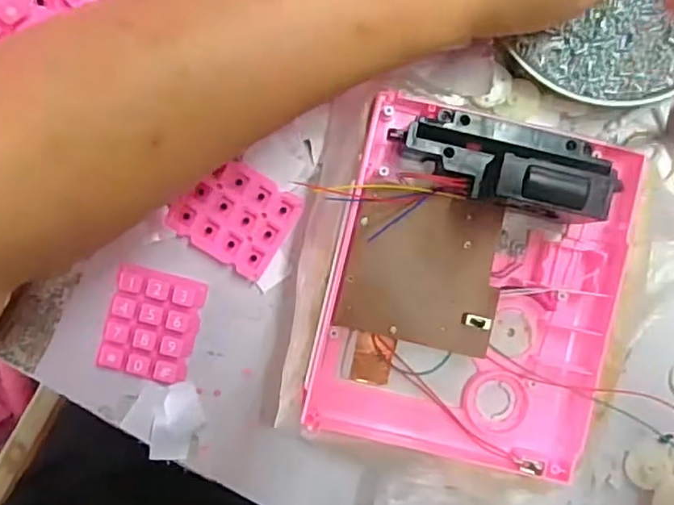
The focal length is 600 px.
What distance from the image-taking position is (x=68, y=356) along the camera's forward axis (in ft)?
1.072

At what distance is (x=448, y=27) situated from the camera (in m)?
0.235

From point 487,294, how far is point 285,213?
0.367ft

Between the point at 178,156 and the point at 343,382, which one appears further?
the point at 343,382

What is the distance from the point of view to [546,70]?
0.322m

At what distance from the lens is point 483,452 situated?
29.9 centimetres

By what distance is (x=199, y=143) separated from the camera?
0.208 meters

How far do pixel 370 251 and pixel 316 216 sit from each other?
31 mm

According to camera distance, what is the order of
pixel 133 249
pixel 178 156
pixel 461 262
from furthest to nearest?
pixel 133 249, pixel 461 262, pixel 178 156

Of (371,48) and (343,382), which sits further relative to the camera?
(343,382)

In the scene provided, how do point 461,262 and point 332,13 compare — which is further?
point 461,262

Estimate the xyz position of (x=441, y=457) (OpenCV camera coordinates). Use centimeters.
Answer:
(5.1, 10.1, 30.0)

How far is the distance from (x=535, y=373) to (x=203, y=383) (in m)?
0.174

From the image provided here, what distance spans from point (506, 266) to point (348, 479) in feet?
0.485

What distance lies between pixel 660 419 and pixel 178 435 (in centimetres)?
26.8

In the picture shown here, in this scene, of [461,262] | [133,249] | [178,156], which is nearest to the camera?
[178,156]

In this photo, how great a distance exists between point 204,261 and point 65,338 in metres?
0.089

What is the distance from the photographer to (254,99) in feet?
0.695

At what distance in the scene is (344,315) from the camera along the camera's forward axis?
0.287 meters

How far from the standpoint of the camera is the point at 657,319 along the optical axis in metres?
0.337

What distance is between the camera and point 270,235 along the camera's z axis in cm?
32.1

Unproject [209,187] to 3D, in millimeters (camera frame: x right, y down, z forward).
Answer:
(-68, -35, 317)

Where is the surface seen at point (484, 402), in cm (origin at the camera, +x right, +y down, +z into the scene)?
(7.3, 7.5, 30.3)
